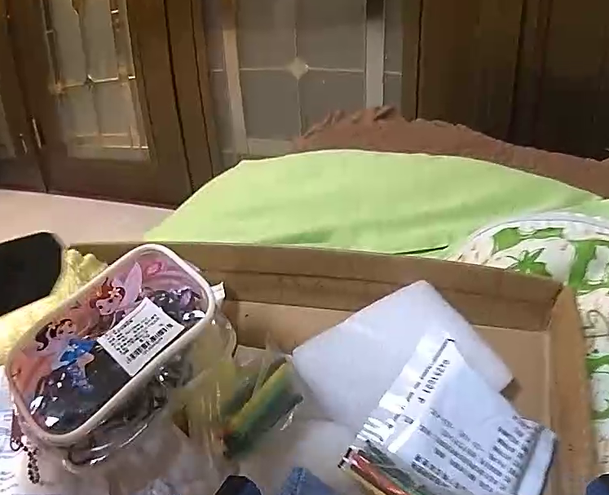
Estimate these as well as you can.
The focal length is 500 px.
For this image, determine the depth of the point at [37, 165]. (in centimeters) It's about 182.7 centimeters away.
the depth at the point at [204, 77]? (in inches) I'd estimate 51.4 inches.
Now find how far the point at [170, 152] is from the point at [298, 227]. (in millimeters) Close to 1219 millimeters.
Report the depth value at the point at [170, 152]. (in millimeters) It's about 1486 millimeters away.
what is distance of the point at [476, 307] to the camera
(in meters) Roughly 0.246 meters from the viewpoint.
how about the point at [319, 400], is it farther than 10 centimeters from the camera Yes.
